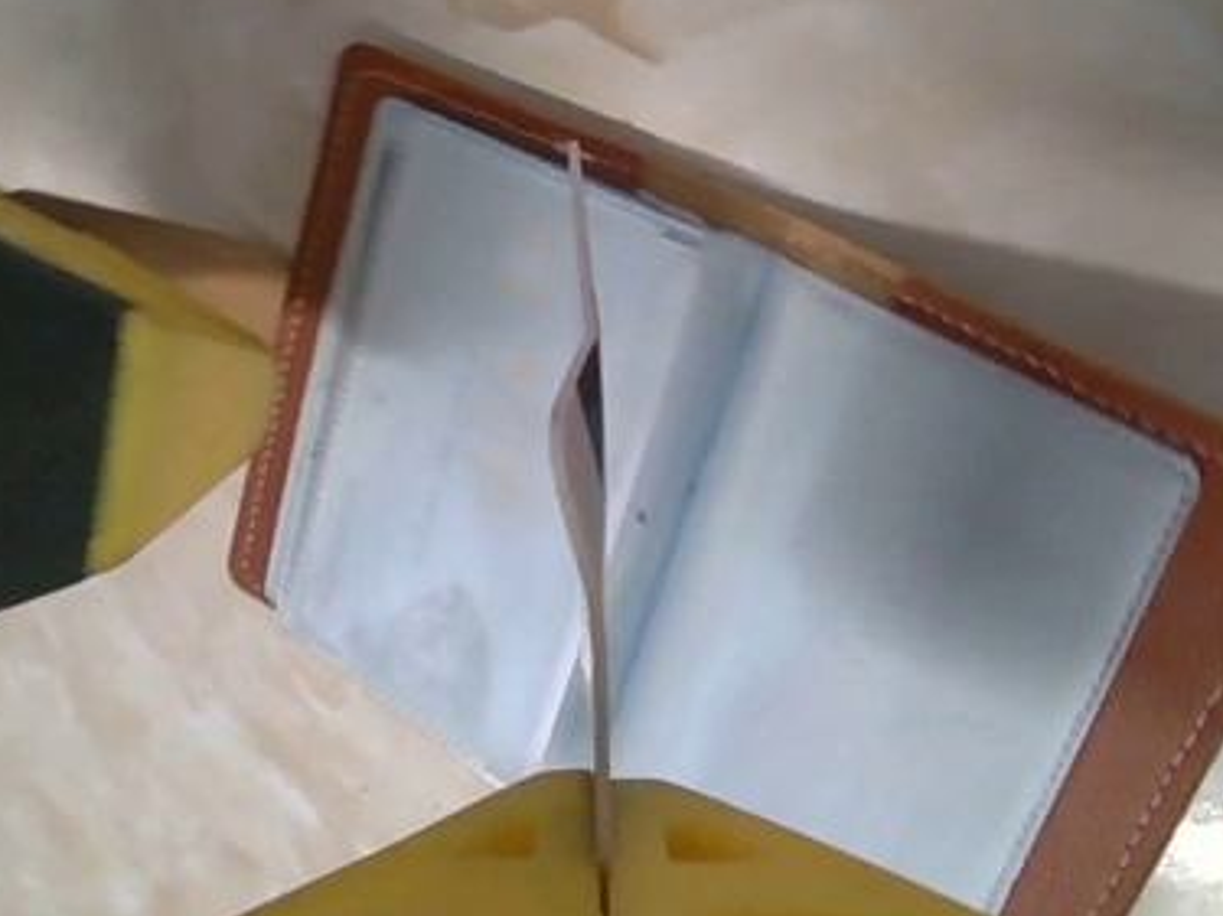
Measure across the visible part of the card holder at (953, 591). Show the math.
Physical span ≈ 15.6 cm
Edge pixels: (286, 314), (1202, 771)
Span in the image = sqrt((1202 - 286)^2 + (771 - 314)^2) = 1024 px
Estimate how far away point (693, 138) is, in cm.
18.6
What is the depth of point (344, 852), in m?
0.245
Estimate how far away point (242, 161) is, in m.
0.229
